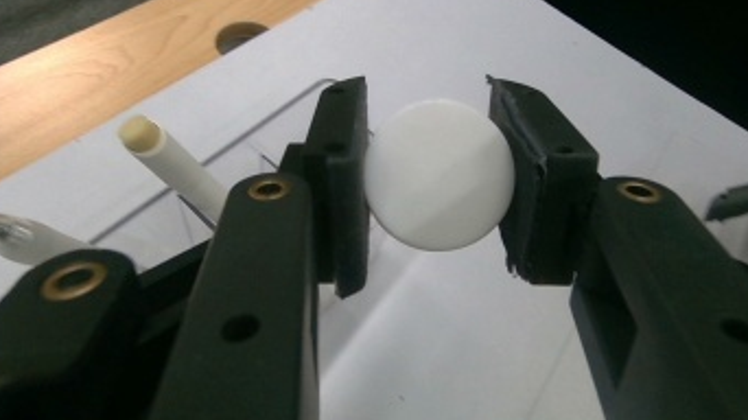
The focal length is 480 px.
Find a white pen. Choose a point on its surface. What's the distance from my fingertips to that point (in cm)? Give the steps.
Where the fingertips would meet: at (417, 143), depth ≈ 10.8 cm
White pen: at (149, 143), depth ≈ 14.8 cm
Ahead = object depth − fingertip depth = 14.8 − 10.8 = 4.0 cm
Right of the fingertips ≈ -8.2 cm
Down from the fingertips ≈ -0.2 cm
Total distance = √(ahead² + right² + down²) = √(4.0² + (-8.2)² + (-0.2)²) = 9.1 cm
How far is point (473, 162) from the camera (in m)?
0.095
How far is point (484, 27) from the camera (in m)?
0.428
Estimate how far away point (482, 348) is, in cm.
26.6
